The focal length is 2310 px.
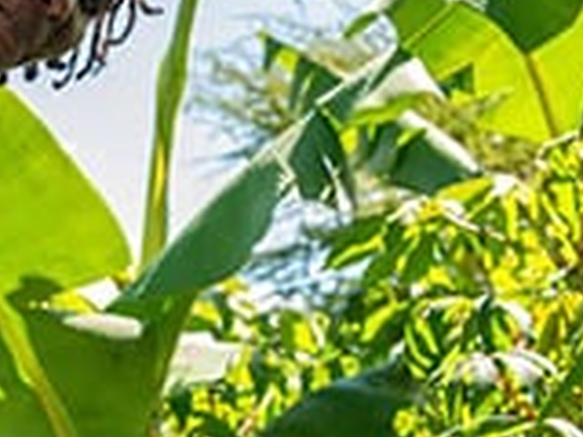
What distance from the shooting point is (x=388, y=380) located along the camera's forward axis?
210 cm

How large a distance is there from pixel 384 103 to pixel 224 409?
0.91 m

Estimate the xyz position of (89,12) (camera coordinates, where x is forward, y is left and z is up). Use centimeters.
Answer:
(141, 12, 13)

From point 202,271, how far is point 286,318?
965 millimetres

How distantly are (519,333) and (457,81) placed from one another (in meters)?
0.37

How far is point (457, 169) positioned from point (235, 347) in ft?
1.51

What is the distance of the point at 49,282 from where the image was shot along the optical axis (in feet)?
7.56

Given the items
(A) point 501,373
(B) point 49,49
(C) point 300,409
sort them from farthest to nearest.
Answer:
(C) point 300,409
(A) point 501,373
(B) point 49,49

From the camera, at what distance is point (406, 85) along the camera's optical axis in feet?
6.27

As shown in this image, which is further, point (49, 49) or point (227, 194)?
point (227, 194)

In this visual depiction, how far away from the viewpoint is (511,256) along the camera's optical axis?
2.00 metres

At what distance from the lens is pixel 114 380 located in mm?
2276

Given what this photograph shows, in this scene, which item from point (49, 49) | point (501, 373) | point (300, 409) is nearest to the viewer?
point (49, 49)

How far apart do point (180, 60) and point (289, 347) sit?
437 mm

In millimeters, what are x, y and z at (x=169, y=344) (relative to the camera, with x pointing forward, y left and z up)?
(2292, 121, -125)

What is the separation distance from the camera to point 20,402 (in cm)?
224

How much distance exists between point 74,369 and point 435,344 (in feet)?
1.25

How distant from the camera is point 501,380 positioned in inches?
68.3

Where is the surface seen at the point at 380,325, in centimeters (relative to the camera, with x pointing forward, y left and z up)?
(230, -9, -11)

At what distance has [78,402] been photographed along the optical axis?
7.46 ft

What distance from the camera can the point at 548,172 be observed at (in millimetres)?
1826

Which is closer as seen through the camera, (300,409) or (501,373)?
(501,373)
